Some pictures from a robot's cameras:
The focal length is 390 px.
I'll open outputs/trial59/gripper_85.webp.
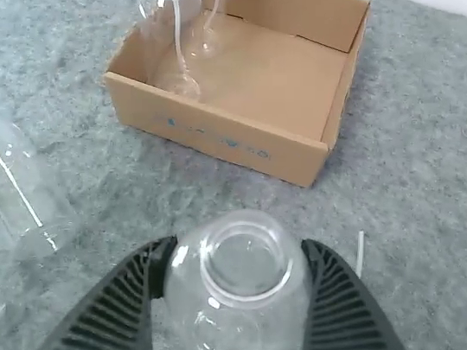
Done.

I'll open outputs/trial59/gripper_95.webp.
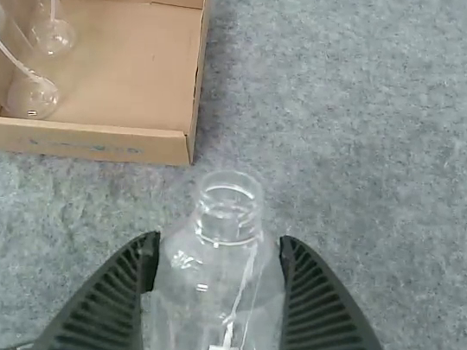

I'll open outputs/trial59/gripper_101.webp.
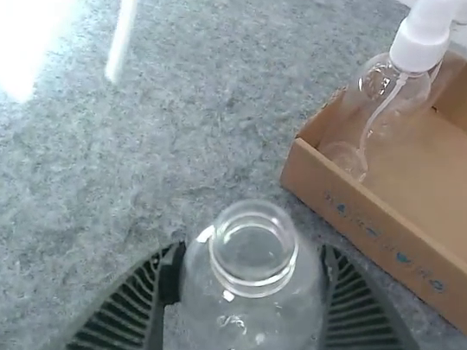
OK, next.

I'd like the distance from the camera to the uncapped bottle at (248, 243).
Approx. 11 centimeters.
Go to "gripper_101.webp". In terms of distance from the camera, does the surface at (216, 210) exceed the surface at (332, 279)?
Yes.
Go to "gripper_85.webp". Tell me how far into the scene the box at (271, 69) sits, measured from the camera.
Approx. 34 centimeters.
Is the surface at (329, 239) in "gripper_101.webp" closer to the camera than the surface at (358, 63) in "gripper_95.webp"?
Yes.
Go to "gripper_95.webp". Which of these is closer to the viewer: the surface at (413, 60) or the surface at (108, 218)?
The surface at (108, 218).
